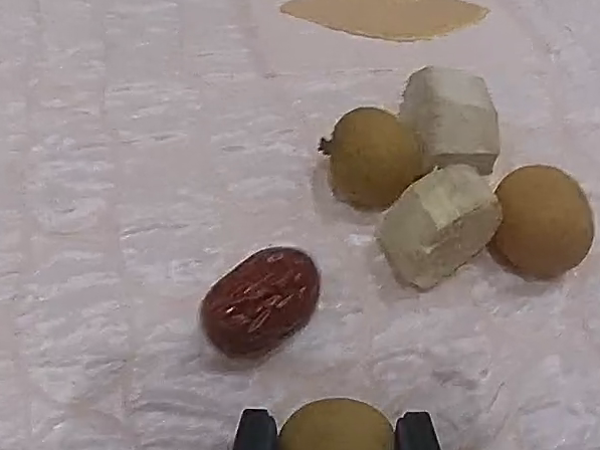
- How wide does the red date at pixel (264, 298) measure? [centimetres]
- 1.9 centimetres
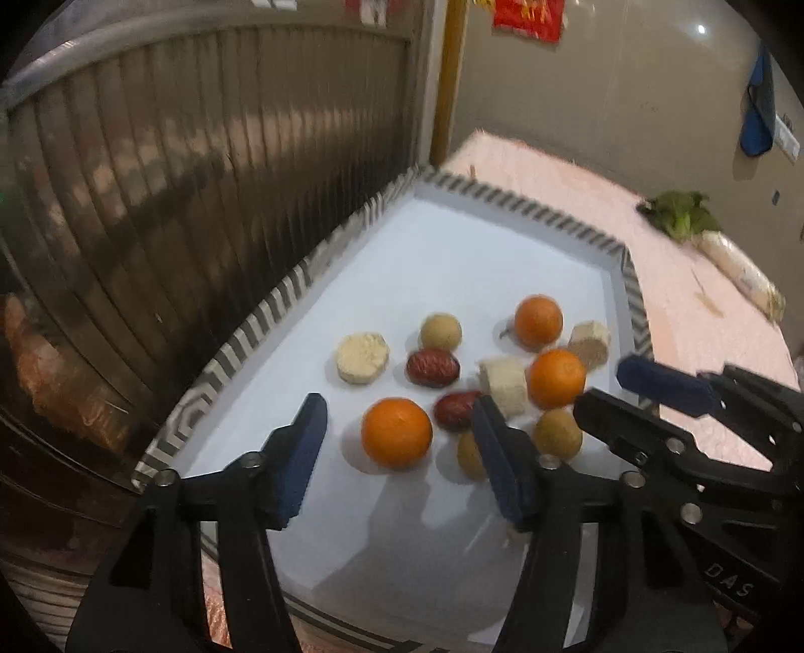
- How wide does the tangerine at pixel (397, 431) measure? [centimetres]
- 3.1 centimetres
